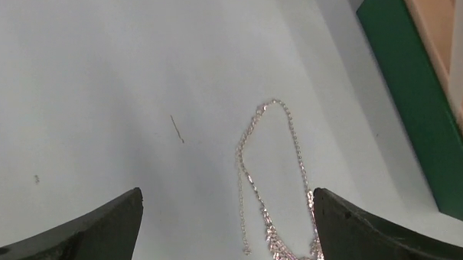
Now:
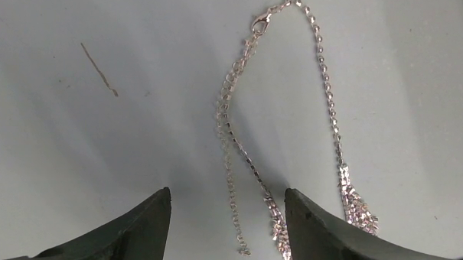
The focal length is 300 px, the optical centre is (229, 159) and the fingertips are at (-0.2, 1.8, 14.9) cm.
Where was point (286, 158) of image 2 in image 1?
[275, 184]
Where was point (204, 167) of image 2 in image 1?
[227, 186]
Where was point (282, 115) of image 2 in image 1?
[272, 158]
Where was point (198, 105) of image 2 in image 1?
[226, 150]
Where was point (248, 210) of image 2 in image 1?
[251, 218]
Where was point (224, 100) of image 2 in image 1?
[241, 147]
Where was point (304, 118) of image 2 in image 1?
[285, 161]
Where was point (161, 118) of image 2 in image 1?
[206, 156]
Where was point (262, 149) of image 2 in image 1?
[260, 178]
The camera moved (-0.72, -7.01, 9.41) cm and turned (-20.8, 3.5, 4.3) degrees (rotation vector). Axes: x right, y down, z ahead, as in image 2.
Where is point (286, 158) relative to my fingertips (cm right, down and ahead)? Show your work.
Match in image 1: (275, 184)
Lens distortion: small
Corrected for the turn = (275, 184) rotated by (20.8, -3.5, -4.3) degrees = (255, 70)
Parallax in y = 70 - 158 = -88 px
Pixels from centre = 70 - 159 = -89 px
Depth = (focal length × move down - pixels from centre × move ahead) / parallax = (300 × (-7.01) - (-89) × 9.41) / (-88) = (-2103 - (-837.49)) / (-88) = -1265.51 / (-88) = 14.4 cm
Right of the camera = (x - centre x) × depth / focal length = (286 - 229) × 14.4 / 300 = 2.7 cm
Down from the camera = (y - centre y) × depth / focal length = (158 - 159) × 14.4 / 300 = 0.0 cm
Offset = (right, down, depth) - fingertips = (2.7, 0.0, 14.4) - (-0.2, 1.8, 14.9) = (2.9, -1.8, -0.5) cm
Would closing now pinch that exact spot? maybe
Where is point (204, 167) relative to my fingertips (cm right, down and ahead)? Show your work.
Match in image 1: (227, 186)
Lens distortion: small
Corrected for the turn = (227, 186) rotated by (20.8, -3.5, -4.3) degrees = (206, 76)
Parallax in y = 76 - 167 = -91 px
Pixels from centre = 76 - 159 = -83 px
Depth = (focal length × move down - pixels from centre × move ahead) / parallax = (300 × (-7.01) - (-83) × 9.41) / (-91) = (-2103 - (-781.03)) / (-91) = -1321.97 / (-91) = 14.5 cm
Right of the camera = (x - centre x) × depth / focal length = (204 - 229) × 14.5 / 300 = -1.2 cm
Down from the camera = (y - centre y) × depth / focal length = (167 - 159) × 14.5 / 300 = 0.4 cm
Offset = (right, down, depth) - fingertips = (-1.2, 0.4, 14.5) - (-0.2, 1.8, 14.9) = (-1.0, -1.4, -0.4) cm
Would closing now pinch that exact spot? maybe
